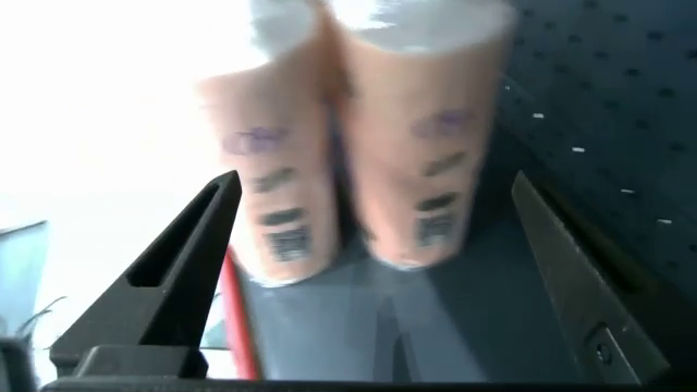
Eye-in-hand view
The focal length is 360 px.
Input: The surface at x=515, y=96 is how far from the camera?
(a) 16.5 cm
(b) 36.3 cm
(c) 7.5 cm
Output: b
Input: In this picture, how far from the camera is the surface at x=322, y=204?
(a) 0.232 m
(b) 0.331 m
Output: a
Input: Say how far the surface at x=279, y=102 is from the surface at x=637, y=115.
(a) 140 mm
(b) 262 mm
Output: b
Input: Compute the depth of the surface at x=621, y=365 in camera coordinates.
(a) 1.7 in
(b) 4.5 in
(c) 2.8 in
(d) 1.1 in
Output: c
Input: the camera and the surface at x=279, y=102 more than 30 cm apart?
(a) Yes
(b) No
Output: b
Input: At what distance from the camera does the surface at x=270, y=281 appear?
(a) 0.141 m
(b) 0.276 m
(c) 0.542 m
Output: b
